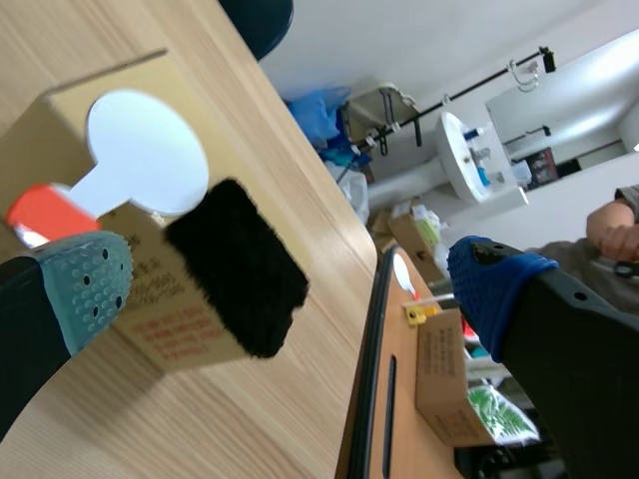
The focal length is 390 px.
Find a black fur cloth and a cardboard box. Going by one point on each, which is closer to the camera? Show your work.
Black fur cloth: at (250, 278), depth ≈ 22.6 cm
Cardboard box: at (442, 403), depth ≈ 57.1 cm
Comparison: 22.6 < 57.1
Closer to the camera: black fur cloth
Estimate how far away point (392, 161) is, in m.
2.459
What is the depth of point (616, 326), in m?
0.064
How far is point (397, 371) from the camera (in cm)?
58.0
